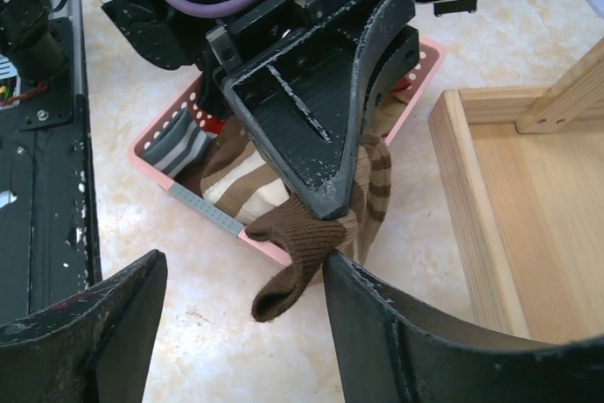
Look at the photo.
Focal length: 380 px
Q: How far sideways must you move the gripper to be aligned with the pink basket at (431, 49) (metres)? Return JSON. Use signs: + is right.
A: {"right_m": 0.193}
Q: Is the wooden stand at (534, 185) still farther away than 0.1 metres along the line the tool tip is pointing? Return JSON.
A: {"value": true}
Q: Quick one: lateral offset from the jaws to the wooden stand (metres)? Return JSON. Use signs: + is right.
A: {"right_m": 0.311}
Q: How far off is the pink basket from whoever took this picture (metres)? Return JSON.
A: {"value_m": 0.400}
